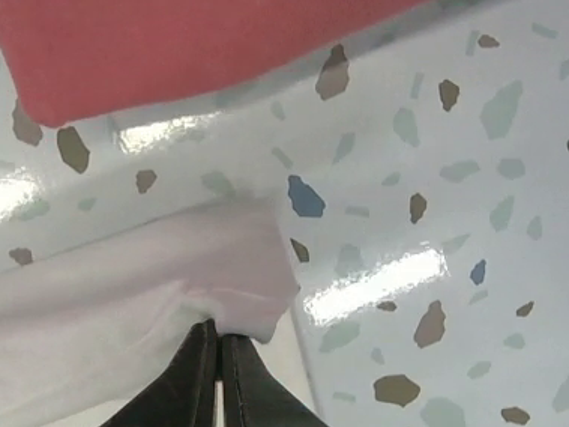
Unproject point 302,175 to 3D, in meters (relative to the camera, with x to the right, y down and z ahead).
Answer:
(0.007, -0.016, 0.260)

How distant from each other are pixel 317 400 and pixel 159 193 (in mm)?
120

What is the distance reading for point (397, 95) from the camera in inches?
10.20

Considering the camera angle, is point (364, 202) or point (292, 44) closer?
point (292, 44)

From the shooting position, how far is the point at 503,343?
27.5cm

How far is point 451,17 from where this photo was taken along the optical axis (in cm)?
25.7

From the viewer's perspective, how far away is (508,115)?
263 millimetres

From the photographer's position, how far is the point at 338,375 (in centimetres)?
27.2

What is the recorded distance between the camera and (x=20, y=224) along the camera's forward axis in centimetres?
25.4

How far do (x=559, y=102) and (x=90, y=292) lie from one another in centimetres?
21.7

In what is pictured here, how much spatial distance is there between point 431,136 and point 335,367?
11.1 centimetres

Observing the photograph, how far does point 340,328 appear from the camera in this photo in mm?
269

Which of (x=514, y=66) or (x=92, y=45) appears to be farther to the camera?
(x=514, y=66)

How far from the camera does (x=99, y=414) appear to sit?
0.26m

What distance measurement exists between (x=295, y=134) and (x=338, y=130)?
0.061 feet

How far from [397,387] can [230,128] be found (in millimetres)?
140

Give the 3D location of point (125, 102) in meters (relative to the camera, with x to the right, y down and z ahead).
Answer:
(-0.052, -0.036, 0.191)

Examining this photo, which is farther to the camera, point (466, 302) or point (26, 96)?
point (466, 302)

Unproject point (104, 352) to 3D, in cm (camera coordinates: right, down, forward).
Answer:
(-8.2, 6.3, 26.0)

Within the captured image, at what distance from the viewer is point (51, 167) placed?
9.94 inches

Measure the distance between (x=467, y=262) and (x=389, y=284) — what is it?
0.04m
